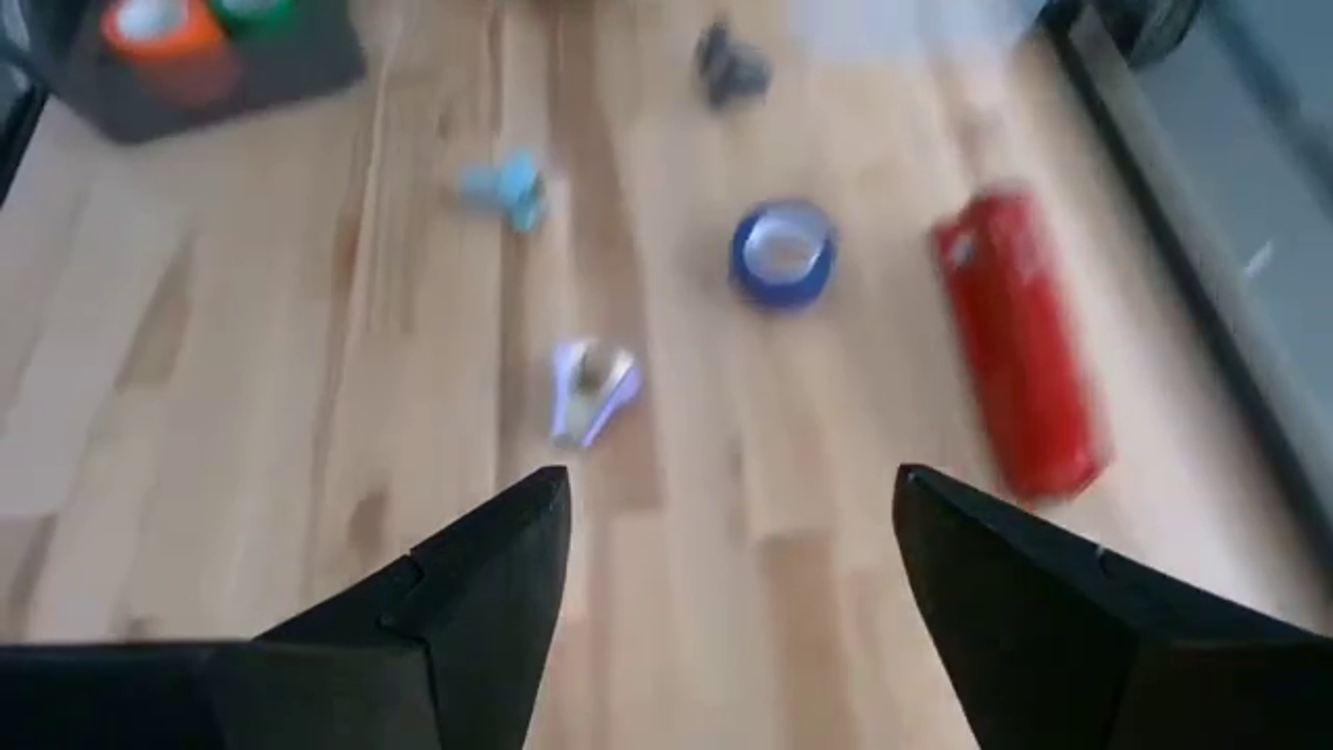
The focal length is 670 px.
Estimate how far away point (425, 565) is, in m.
0.071
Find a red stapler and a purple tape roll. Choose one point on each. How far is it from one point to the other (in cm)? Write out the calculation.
Red stapler: at (1023, 342), depth ≈ 34.3 cm
Purple tape roll: at (786, 248), depth ≈ 40.8 cm
Offset across the image ≈ 12.7 cm
Depth offset = 40.8 − 34.3 = 6.5 cm
Distance = √(offset across the image² + depth offset²) = √(12.7² + 6.5²) = 14.3 cm
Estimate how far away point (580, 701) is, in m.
0.313
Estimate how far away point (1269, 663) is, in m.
0.047
